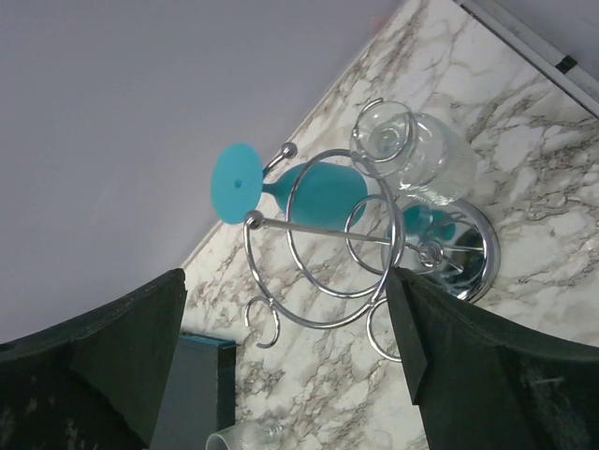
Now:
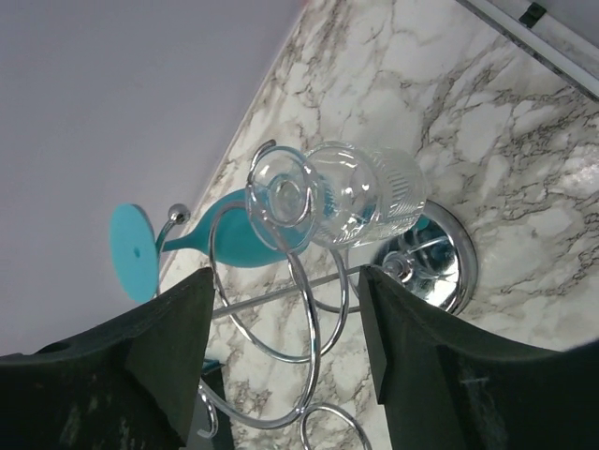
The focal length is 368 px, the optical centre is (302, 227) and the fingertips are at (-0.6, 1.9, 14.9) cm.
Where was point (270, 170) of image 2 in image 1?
[379, 119]
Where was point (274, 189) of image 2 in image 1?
[375, 135]
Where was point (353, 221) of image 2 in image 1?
[427, 172]
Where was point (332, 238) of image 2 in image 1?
[410, 183]
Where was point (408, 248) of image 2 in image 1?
[441, 241]
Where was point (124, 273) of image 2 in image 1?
[218, 202]
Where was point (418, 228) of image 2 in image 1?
[452, 226]
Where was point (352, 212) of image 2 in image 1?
[430, 164]
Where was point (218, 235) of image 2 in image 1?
[298, 188]
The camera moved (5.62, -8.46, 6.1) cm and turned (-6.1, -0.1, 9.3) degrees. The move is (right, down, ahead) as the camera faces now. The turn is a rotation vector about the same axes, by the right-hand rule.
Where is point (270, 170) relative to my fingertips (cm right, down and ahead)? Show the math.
In image 1: (379, 119)
Lens distortion: small
Corrected for the turn = (379, 119) rotated by (6.1, 0.1, -9.3) degrees = (360, 63)
Shift in y = 63 − 170 = -107 px
Pixels from centre = 63 − 227 = -164 px
Depth = (focal length × move down − pixels from centre × move ahead) ÷ shift = (368 × (-8.46) − (-164) × 6.1) ÷ (-107) = (-3113.28 − (-1000.4)) ÷ (-107) = -2112.88 ÷ (-107) = 19.7 cm
Right of the camera = (x − centre x) × depth ÷ focal length = (270 − 302) × 19.7 ÷ 368 = -1.7 cm
Down from the camera = (y − centre y) × depth ÷ focal length = (170 − 227) × 19.7 ÷ 368 = -3.1 cm
Offset = (right, down, depth) − fingertips = (-1.7, -3.1, 19.7) − (-0.6, 1.9, 14.9) = (-1.1, -5.0, 4.8) cm
Is that point where the fingertips would close? no
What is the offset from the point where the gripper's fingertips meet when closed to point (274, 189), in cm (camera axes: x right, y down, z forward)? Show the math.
In image 1: (375, 135)
Lens distortion: small
Corrected for the turn = (375, 135) rotated by (6.1, 0.1, -9.3) degrees = (359, 81)
Shift in y = 81 − 189 = -108 px
Pixels from centre = 81 − 227 = -146 px
Depth = (focal length × move down − pixels from centre × move ahead) ÷ shift = (368 × (-8.46) − (-146) × 6.1) ÷ (-108) = (-3113.28 − (-890.6)) ÷ (-108) = -2222.68 ÷ (-108) = 20.6 cm
Right of the camera = (x − centre x) × depth ÷ focal length = (274 − 302) × 20.6 ÷ 368 = -1.6 cm
Down from the camera = (y − centre y) × depth ÷ focal length = (189 − 227) × 20.6 ÷ 368 = -2.1 cm
Offset = (right, down, depth) − fingertips = (-1.6, -2.1, 20.6) − (-0.6, 1.9, 14.9) = (-1.0, -4.0, 5.7) cm
Is that point where the fingertips would close? no
